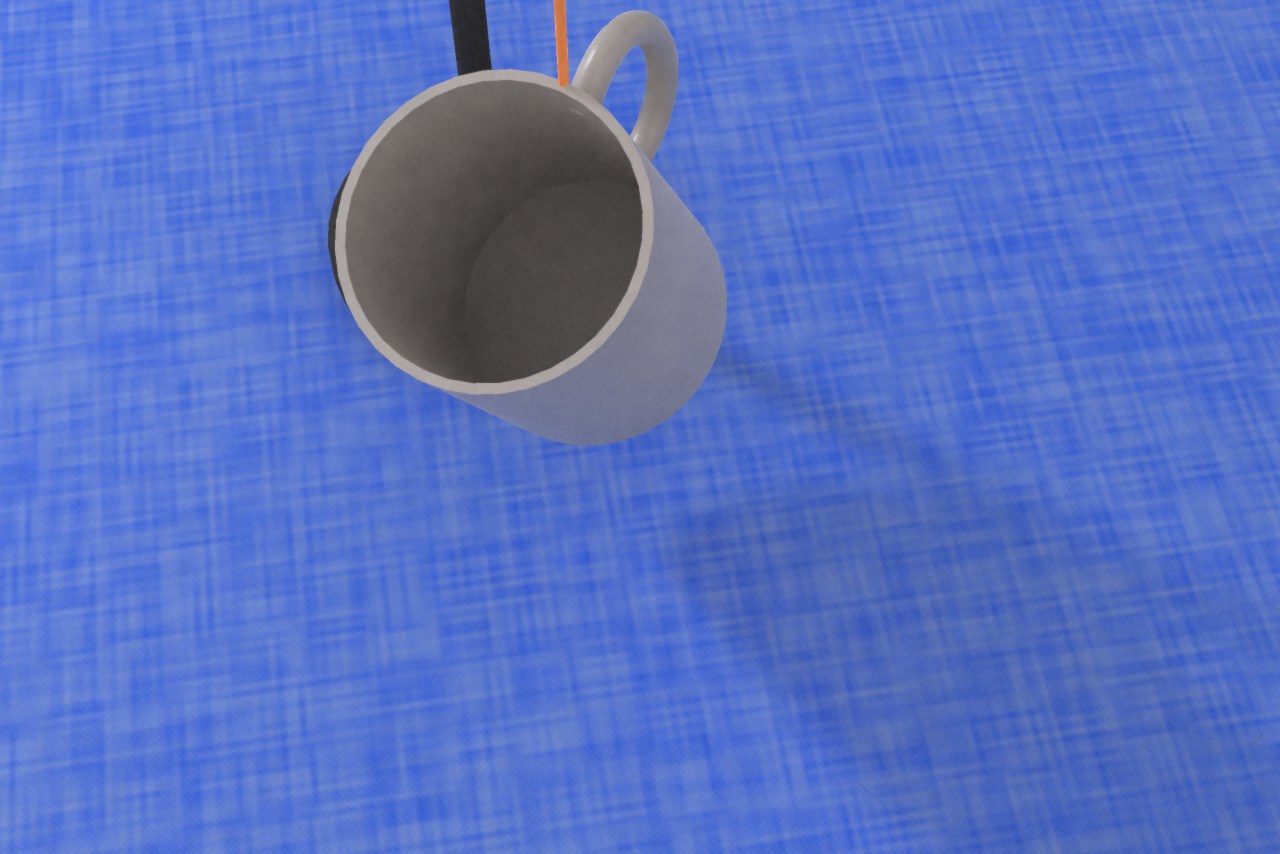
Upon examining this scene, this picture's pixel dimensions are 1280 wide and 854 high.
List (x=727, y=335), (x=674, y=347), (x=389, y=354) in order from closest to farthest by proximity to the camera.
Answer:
(x=389, y=354), (x=674, y=347), (x=727, y=335)

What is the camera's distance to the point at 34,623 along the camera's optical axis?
2.072 feet

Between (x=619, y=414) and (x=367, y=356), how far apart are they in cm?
14.8

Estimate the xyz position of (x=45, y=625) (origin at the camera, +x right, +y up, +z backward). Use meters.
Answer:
(-0.197, -0.066, -0.631)

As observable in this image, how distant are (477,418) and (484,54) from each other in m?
0.13

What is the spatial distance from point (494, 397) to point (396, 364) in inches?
1.11

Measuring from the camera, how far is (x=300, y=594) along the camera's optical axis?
0.64 metres

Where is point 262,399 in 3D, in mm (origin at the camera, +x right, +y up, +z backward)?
(-134, 10, -678)

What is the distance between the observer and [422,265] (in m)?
0.58

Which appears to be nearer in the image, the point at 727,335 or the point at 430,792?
the point at 430,792

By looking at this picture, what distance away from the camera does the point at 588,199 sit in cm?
62.2

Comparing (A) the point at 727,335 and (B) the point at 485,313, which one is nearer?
(B) the point at 485,313

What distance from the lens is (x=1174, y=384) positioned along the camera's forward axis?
68.0cm

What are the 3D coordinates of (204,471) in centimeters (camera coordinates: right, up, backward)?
(-15.2, -1.5, -66.2)

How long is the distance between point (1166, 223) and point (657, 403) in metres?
0.24

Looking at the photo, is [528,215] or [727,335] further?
[727,335]

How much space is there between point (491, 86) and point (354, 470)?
0.606 feet

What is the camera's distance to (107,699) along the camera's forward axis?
0.62m

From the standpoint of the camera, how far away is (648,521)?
65.1 centimetres

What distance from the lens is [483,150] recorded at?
22.53 inches

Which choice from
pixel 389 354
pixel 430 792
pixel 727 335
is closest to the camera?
pixel 389 354

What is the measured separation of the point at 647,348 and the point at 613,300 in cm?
8.1

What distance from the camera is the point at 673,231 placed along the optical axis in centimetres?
53.0
